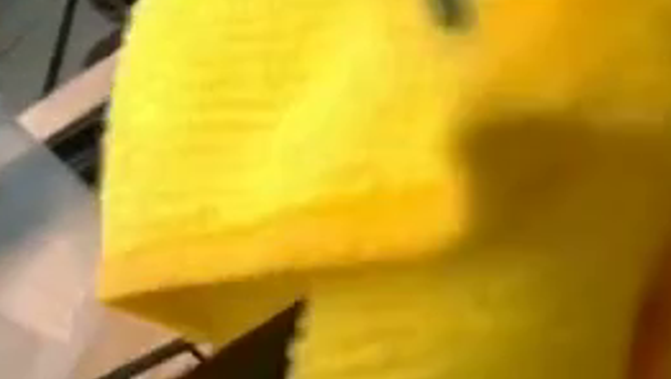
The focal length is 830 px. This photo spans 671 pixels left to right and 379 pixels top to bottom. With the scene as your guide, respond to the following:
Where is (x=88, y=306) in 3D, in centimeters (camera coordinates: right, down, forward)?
(-14.8, 7.2, 53.8)

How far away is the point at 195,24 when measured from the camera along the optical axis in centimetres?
9.6

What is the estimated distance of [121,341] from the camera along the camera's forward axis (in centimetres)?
51.9

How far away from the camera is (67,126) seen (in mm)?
706

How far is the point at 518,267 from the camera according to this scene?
6.7 centimetres

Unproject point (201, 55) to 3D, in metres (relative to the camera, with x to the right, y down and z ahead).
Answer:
(-0.014, -0.015, 0.094)

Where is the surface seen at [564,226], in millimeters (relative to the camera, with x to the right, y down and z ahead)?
(18, 3, 65)

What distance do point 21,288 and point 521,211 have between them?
48.4cm

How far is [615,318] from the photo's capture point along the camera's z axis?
6.8 cm

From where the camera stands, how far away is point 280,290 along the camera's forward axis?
0.085 meters

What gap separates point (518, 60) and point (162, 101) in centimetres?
5.4

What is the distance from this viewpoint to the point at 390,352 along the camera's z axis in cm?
7.3

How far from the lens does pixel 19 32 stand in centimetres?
375.1

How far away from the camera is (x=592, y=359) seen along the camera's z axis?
0.068 m

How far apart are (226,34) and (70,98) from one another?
0.745 metres
